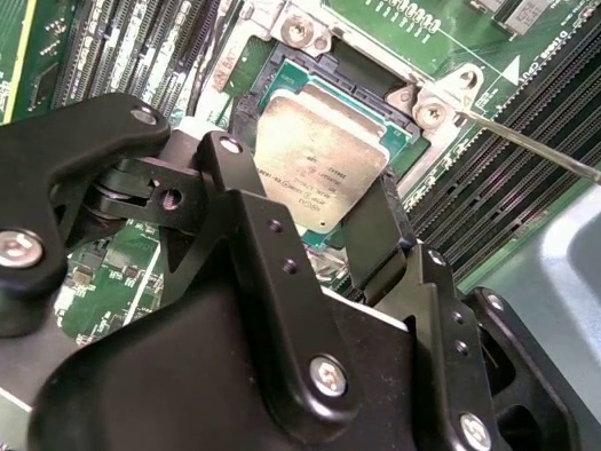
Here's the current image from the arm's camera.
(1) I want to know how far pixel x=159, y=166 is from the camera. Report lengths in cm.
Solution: 10.3 centimeters
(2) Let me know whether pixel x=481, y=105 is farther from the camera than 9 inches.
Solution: no
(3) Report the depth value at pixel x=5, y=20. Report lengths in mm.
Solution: 123 millimeters
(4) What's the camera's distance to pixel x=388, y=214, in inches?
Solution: 5.6 inches
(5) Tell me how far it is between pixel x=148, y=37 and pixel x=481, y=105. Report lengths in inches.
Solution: 3.9 inches
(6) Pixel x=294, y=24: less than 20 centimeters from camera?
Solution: yes
